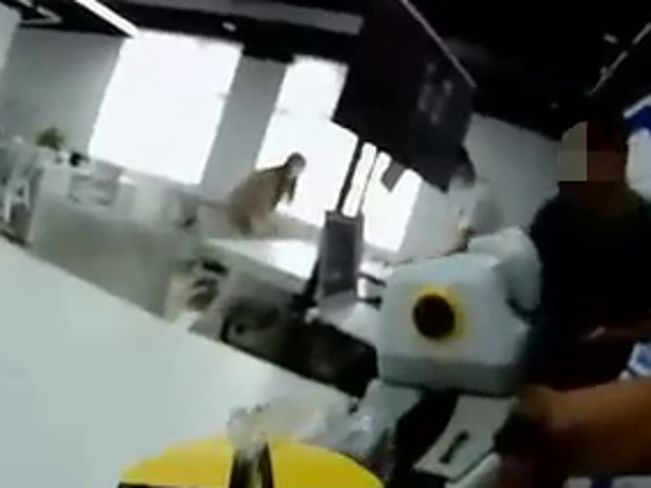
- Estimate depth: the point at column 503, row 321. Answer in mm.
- ~224 millimetres
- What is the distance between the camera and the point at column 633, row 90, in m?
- ~3.029 metres
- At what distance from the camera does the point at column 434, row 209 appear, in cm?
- ~450.6 centimetres
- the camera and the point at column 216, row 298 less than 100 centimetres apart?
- nope
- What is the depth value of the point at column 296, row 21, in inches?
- ~162.1 inches
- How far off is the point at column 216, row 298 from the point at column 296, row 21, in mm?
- ~2846 millimetres
